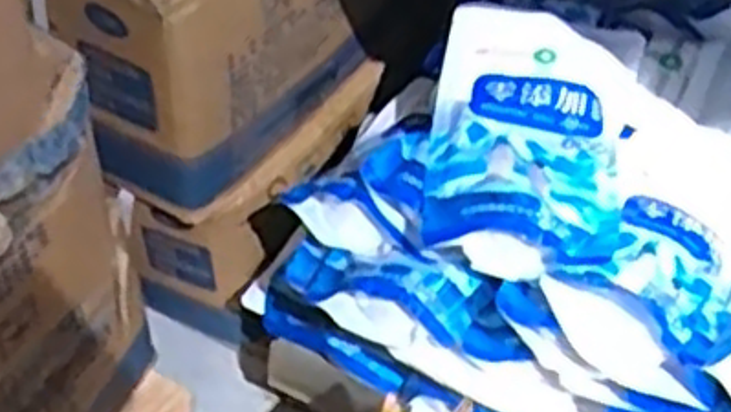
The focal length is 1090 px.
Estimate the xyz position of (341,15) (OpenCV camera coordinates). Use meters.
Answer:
(-0.017, -0.133, 0.766)

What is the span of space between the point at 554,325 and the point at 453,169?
0.333ft

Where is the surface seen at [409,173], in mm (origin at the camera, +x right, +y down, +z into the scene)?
(25, -19, 629)

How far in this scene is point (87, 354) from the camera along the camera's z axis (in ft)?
2.460

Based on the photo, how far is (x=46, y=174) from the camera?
560 mm

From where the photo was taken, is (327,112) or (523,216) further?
(327,112)

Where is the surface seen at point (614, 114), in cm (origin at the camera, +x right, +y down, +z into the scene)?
(15.0, -5.5, 65.7)

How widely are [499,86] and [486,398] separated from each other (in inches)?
7.44

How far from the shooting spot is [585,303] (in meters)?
0.576

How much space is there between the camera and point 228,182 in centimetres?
75.8

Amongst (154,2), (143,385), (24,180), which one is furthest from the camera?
(143,385)

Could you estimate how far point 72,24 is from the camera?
0.696 m

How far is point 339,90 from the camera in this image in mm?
825

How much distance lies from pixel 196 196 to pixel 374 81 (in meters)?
0.187

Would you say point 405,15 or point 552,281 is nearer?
point 552,281

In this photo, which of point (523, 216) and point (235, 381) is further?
point (235, 381)

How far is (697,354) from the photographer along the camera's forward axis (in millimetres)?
536

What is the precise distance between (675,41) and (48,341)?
1.454ft

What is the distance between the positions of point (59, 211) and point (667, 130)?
361mm

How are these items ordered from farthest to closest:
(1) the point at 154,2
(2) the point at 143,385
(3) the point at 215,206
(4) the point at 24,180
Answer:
(2) the point at 143,385 → (3) the point at 215,206 → (1) the point at 154,2 → (4) the point at 24,180

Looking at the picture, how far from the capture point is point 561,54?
654mm

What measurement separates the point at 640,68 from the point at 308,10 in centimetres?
21.8

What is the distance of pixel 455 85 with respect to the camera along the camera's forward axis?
2.107 ft
